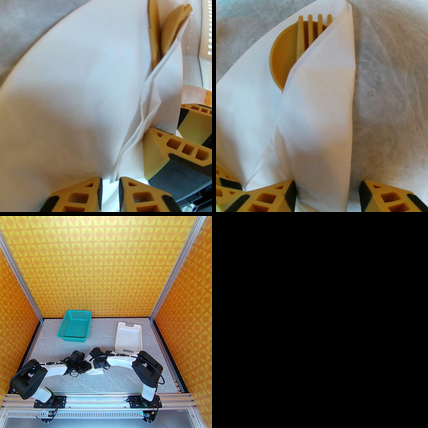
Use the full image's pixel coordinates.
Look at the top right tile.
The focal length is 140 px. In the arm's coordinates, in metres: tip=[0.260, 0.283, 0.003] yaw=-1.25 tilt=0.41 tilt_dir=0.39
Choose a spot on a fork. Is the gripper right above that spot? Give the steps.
Fork: at (314, 25)
Going straight down, the gripper lands at: (327, 182)
Error right in the image ≈ -0.006 m
Error up in the image ≈ 0.105 m
Image right, in the arm's axes = (cos(yaw), sin(yaw)) = (cos(-1.25), sin(-1.25)) = (0.315, -0.949)
Image up, in the arm's axes = (-sin(yaw), cos(yaw)) = (0.949, 0.315)
Move = error right * image right + error up * image up = -0.006 * (0.315, -0.949) + 0.105 * (0.949, 0.315) = (0.098, 0.039) m
Goal = tip + move = (0.260, 0.283) + (0.098, 0.039) = (0.358, 0.322) m
Distance to move = sqrt(0.098^2 + 0.039^2) = 0.105 m
Lined up (within 0.02 m)? 0.105 >= 0.02, so no
